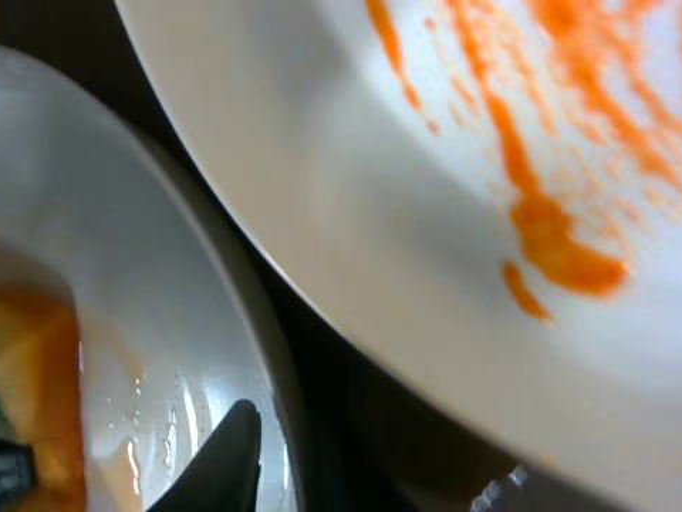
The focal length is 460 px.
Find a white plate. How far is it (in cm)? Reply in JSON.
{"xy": [360, 198], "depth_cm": 7.2}
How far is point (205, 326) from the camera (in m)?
0.108
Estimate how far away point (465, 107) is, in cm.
6.6
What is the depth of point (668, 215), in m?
0.060
